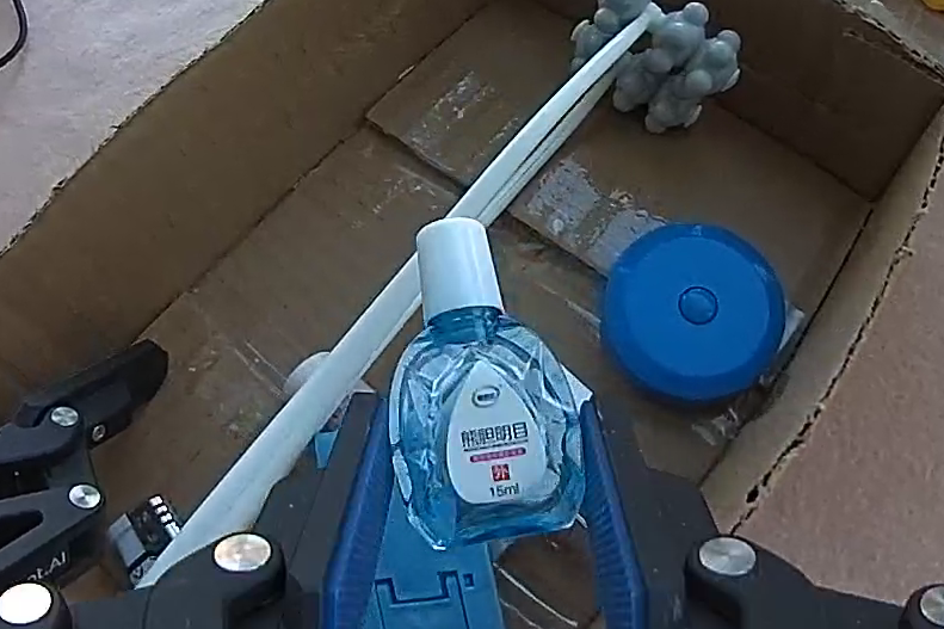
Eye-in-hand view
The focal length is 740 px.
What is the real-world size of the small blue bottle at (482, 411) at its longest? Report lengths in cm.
about 5.7 cm
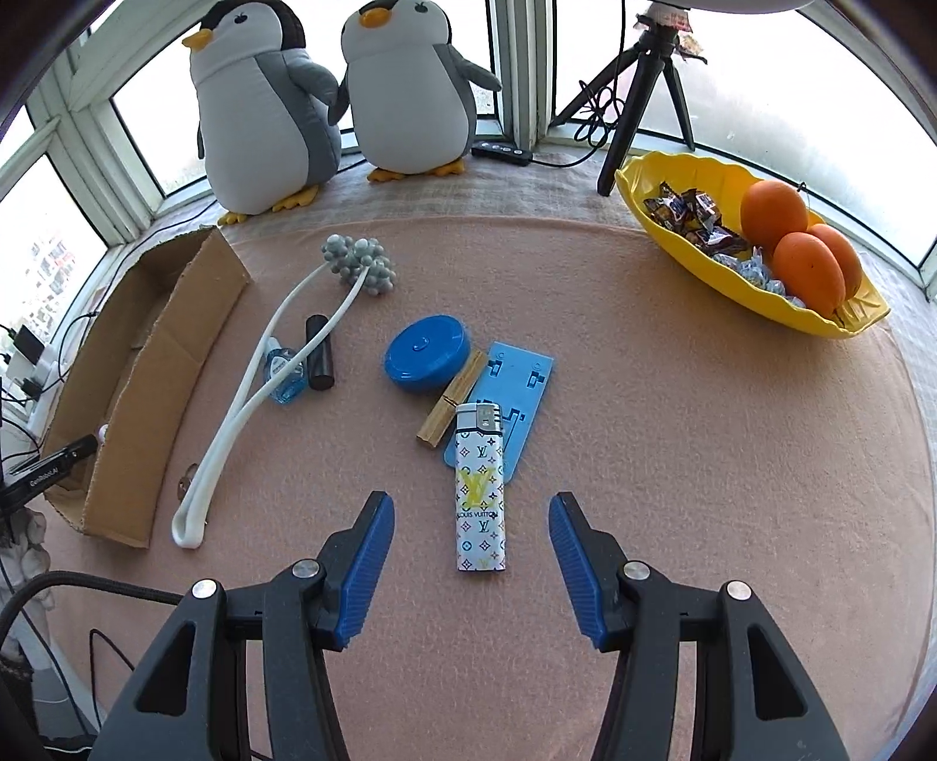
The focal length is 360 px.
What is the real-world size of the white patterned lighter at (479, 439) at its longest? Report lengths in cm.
about 8.0 cm
